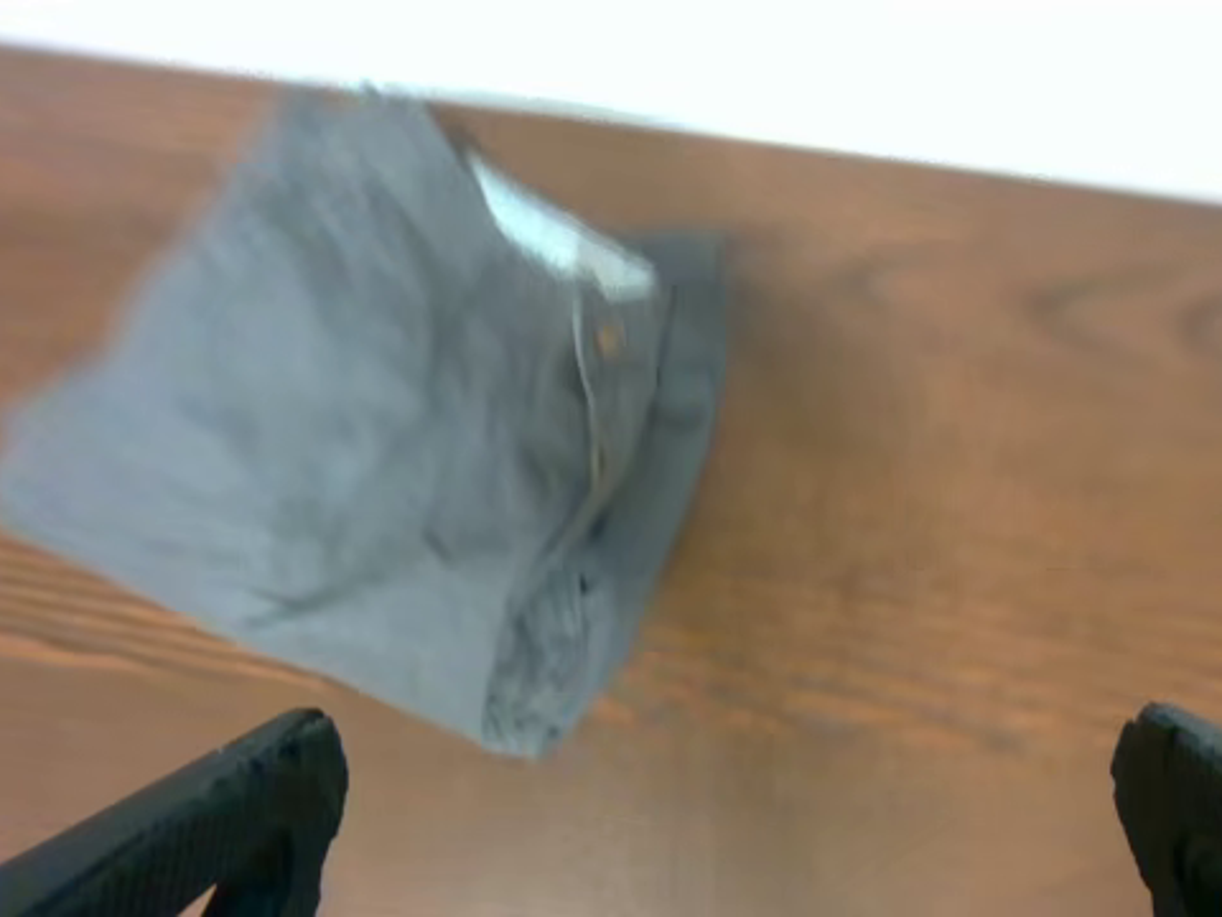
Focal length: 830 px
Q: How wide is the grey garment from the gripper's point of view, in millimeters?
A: 249 millimeters
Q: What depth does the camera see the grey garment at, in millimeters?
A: 370 millimeters
